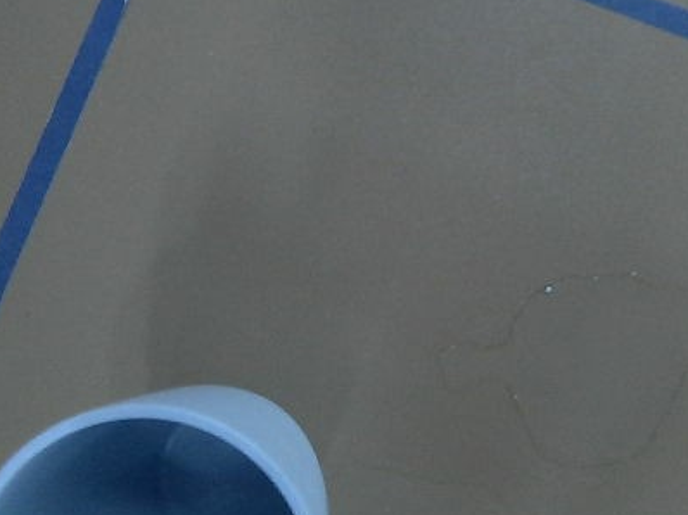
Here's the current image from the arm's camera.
The camera sees the surface at (595,159) at a depth of 27.7 cm.
The surface at (464,476) is at a depth of 27.7 cm.
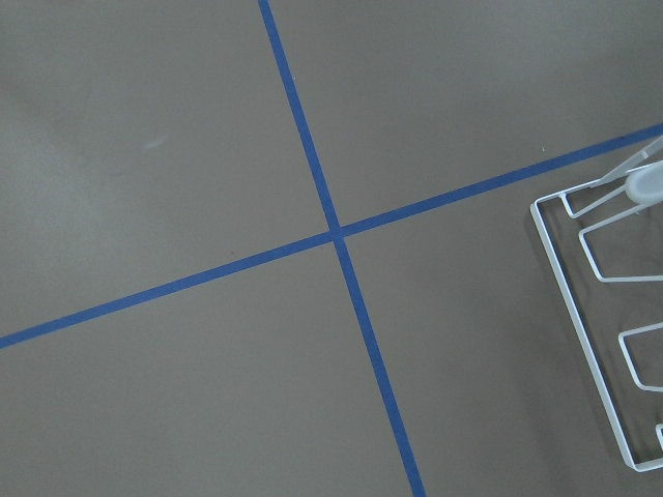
The camera sees the surface at (168,129) at a depth of 47.7 cm.
The surface at (549,395) is at a depth of 39.9 cm.
